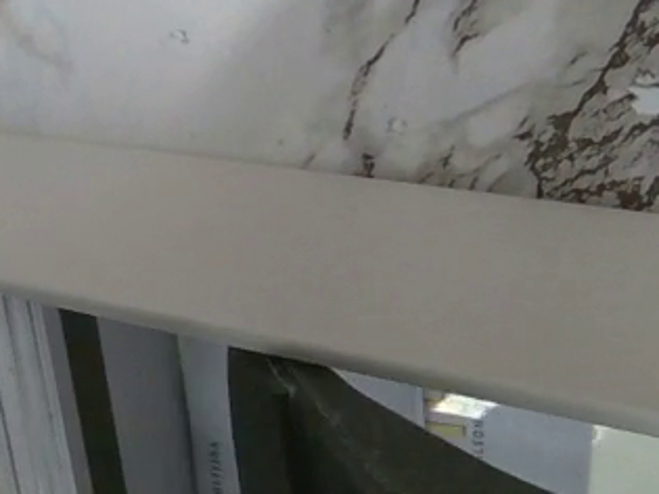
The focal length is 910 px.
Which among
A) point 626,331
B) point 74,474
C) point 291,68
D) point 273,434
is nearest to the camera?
point 273,434

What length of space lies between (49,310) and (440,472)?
0.091 meters

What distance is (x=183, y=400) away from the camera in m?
0.216

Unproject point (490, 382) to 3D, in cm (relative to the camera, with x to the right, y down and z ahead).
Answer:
(2.0, 1.7, 12.4)

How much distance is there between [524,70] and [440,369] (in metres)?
0.078

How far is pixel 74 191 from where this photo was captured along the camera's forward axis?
0.575ft

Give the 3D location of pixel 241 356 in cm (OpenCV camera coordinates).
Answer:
(-1.3, 1.6, 13.5)

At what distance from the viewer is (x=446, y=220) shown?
17.5 cm

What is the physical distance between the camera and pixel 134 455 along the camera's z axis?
193 mm

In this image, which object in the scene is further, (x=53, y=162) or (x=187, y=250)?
(x=53, y=162)

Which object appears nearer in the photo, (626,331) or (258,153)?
(626,331)

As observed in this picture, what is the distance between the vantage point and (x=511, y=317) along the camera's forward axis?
141mm

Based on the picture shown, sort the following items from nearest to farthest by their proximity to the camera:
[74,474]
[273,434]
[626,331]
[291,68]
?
[273,434], [626,331], [74,474], [291,68]

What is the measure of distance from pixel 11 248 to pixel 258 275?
4.2cm

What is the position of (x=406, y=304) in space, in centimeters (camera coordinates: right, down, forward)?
(1.1, 0.8, 14.1)

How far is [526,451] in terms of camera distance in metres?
0.199

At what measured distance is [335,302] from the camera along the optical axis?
0.139 metres

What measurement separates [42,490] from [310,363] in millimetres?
79

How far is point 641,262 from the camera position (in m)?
0.163

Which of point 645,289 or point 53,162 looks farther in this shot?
point 53,162

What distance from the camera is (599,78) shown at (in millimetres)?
179

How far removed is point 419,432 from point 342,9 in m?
0.107
